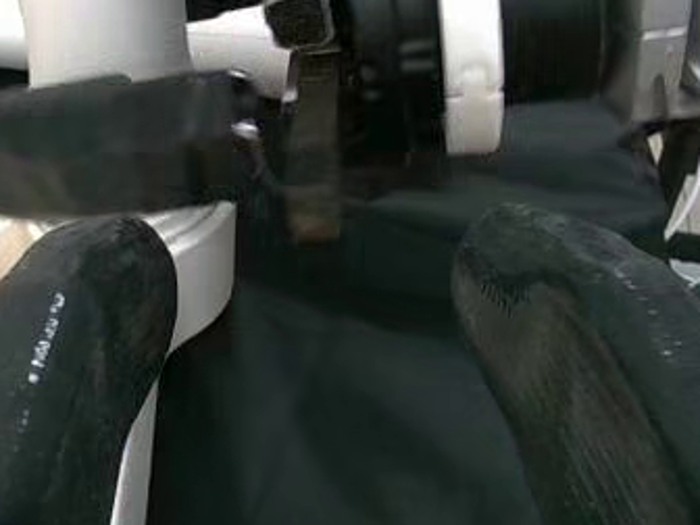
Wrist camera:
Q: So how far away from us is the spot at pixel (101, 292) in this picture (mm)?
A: Around 75 millimeters.
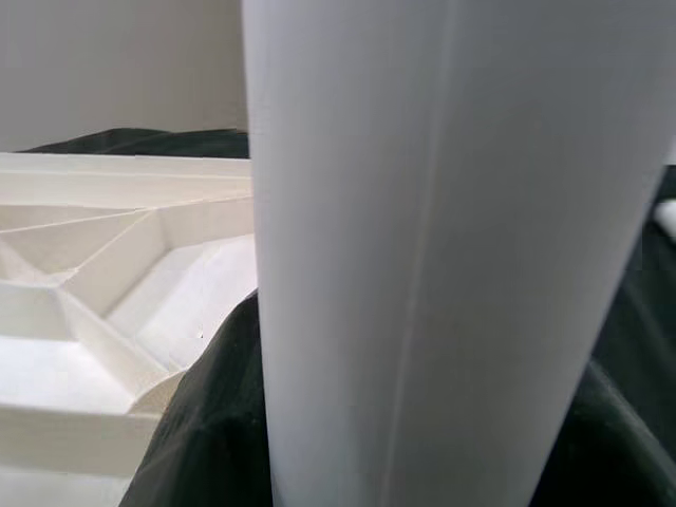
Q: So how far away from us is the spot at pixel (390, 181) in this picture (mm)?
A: Around 46 millimeters.
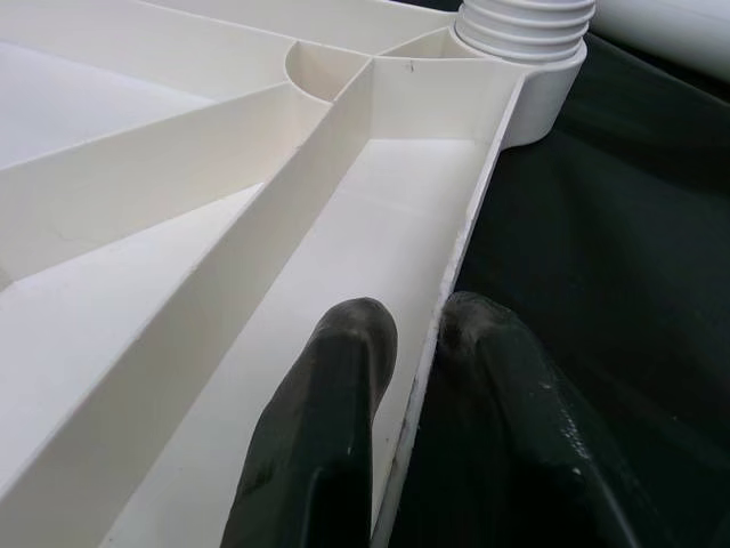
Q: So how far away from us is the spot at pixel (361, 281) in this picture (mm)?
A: Around 169 millimeters.
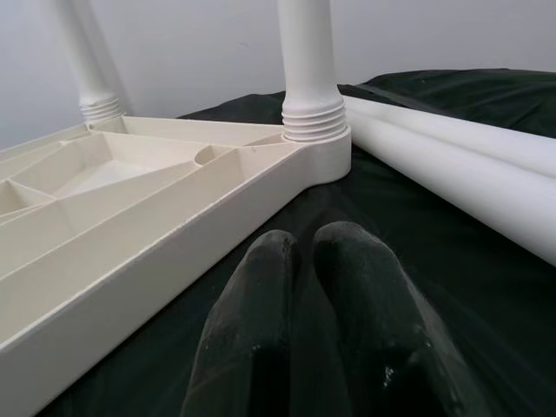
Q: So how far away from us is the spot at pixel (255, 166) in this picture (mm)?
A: Around 248 millimeters.
